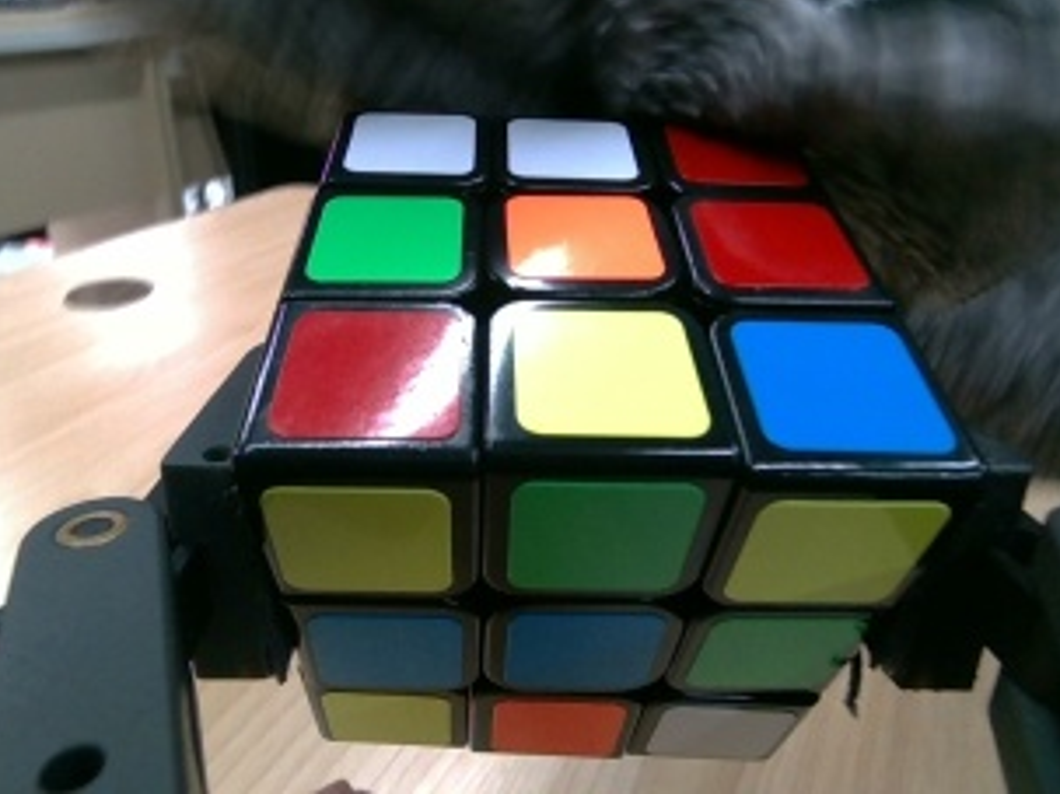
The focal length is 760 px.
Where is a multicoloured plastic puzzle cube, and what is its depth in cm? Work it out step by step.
Pixel: (606, 466)
Endpoints: (247, 425), (974, 452)
Size in the image = sqrt((974 - 247)**2 + (452 - 425)**2) = 728 px
Actual size ~ 6.2 cm
Depth = focal length * actual size / size in the image = 760 * 6.2 / 728 = 6.5 cm
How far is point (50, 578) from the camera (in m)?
0.063
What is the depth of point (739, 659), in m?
0.083
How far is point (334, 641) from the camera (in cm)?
8.2
